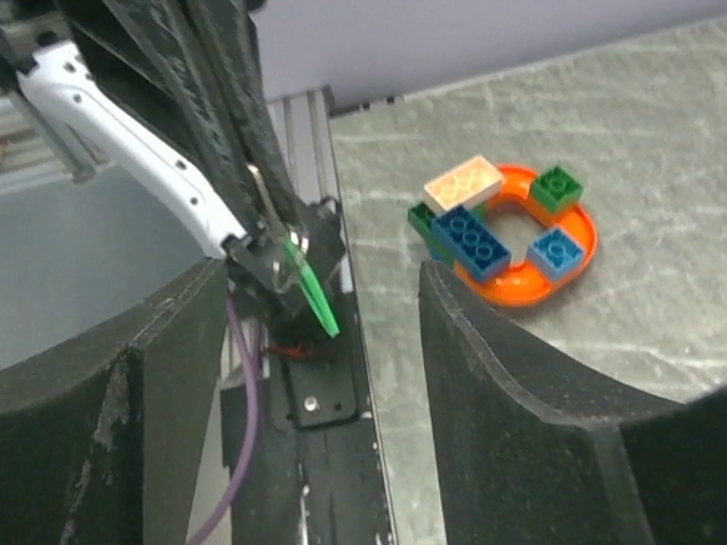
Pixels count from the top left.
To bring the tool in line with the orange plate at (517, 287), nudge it right.
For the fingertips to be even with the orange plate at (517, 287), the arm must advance 0.19 meters.
